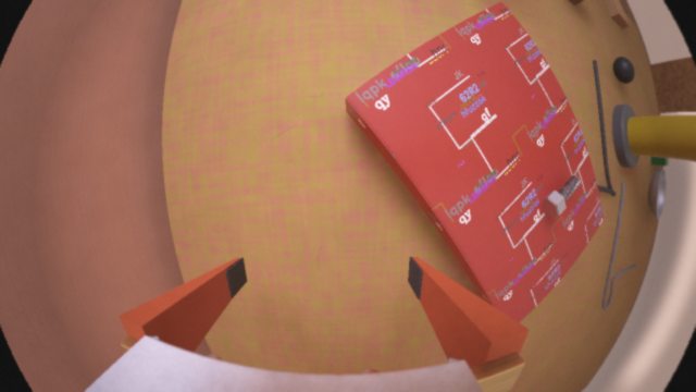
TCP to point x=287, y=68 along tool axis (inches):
1.5
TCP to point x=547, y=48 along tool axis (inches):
1.3
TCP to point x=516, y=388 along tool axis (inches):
2.0
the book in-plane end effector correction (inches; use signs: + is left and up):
[-3.8, +2.7]
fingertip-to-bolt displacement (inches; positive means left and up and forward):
[-6.1, +1.7, -0.4]
